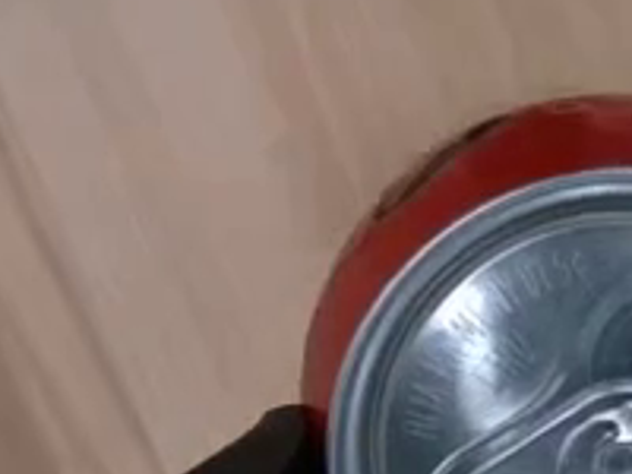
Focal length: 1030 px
(1) Is the point at 210,402 or is the point at 598,203 the farther one from the camera?
Solution: The point at 210,402 sits farther back.
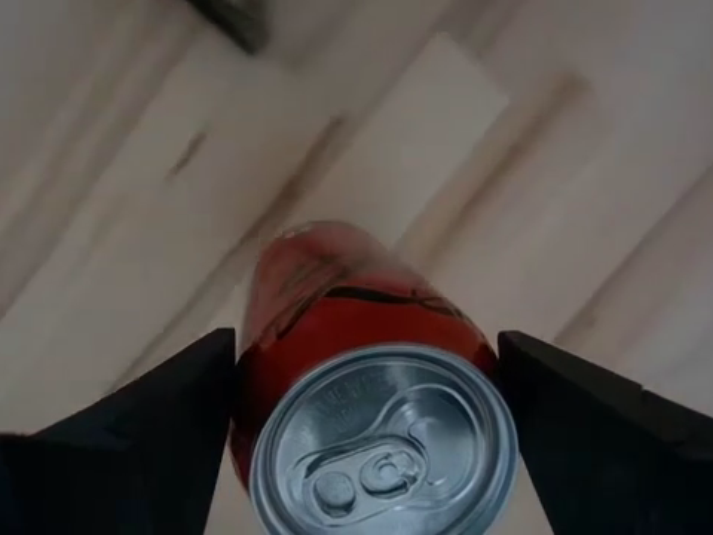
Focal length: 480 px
(2) Is the point at 529,141 or is the point at 334,406 the farther one from the camera?
Solution: The point at 529,141 sits farther back.
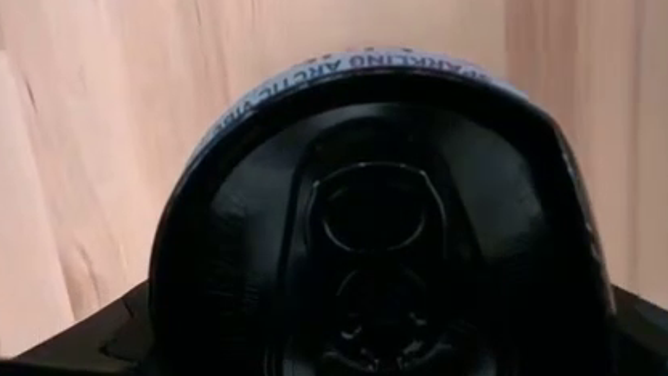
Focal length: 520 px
(3) Is the point at 399,249 or is the point at 265,47 the farther one from the camera?
Solution: The point at 265,47 sits farther back.
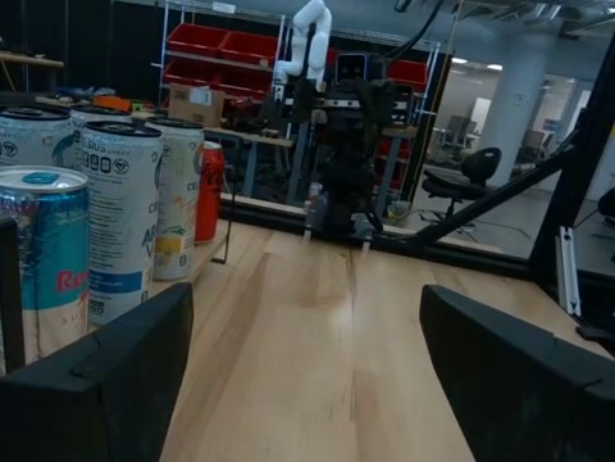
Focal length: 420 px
(4) Is the point at 404,25 or is the point at 528,354 the farther one from the camera?
Solution: The point at 404,25 sits farther back.
